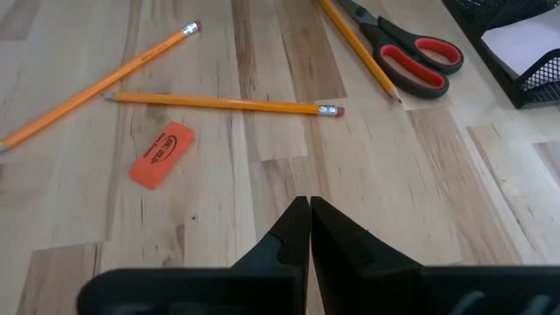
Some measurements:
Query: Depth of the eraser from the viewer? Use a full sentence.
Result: The distance between the lens and the eraser is 19.6 centimetres.
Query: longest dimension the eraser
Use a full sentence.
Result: The longest measurement of the eraser is around 5.0 centimetres.
